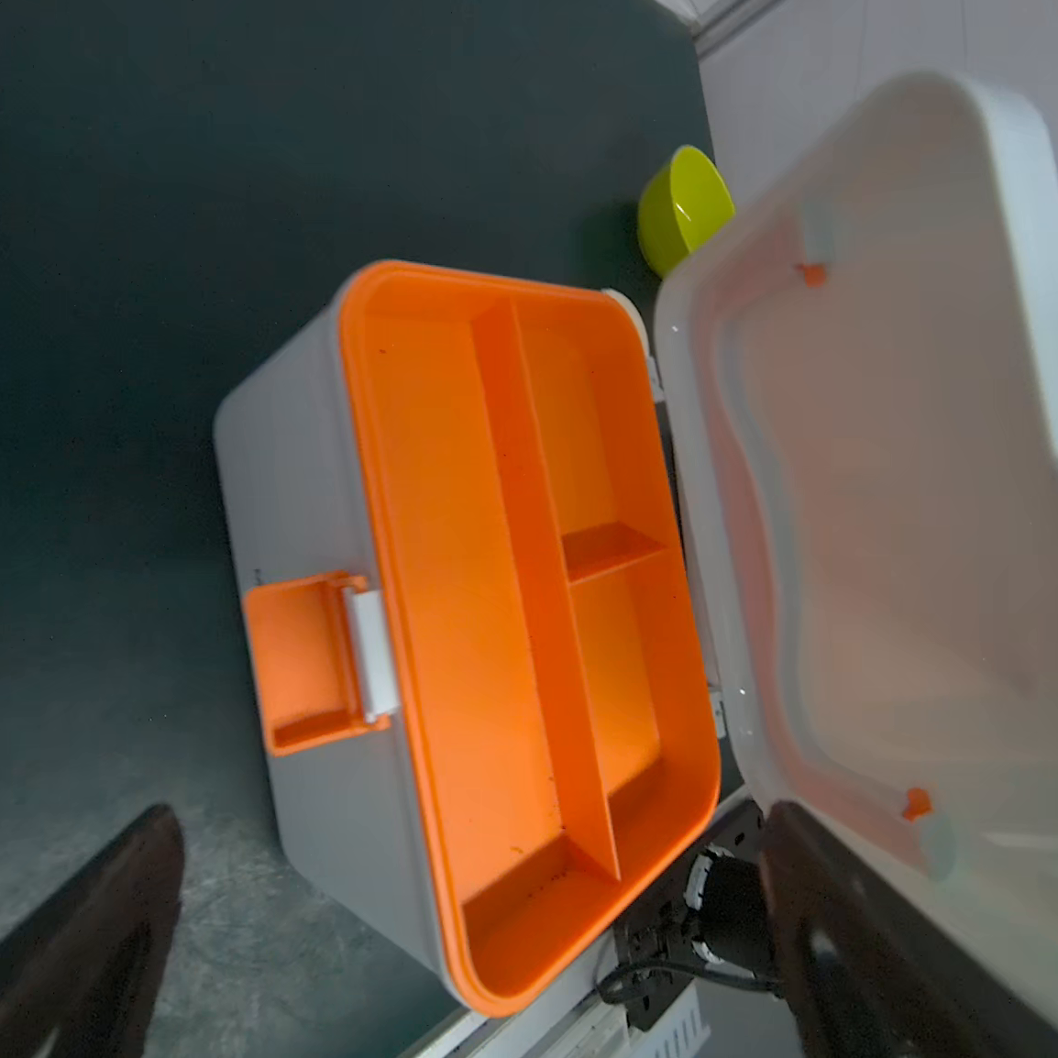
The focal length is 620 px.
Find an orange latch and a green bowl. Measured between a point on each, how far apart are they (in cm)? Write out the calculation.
Orange latch: at (306, 665), depth ≈ 17.5 cm
Green bowl: at (685, 205), depth ≈ 54.2 cm
Offset across the image ≈ 37.1 cm
Depth offset = 54.2 - 17.5 = 36.7 cm
Straight-line distance = √(offset across the image² + depth offset²) = √(37.1² + 36.7²) = 52.2 cm
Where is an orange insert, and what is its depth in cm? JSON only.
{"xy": [457, 540], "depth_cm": 22.2}
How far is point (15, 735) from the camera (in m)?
0.215
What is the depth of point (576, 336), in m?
0.271
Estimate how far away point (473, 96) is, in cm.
41.9
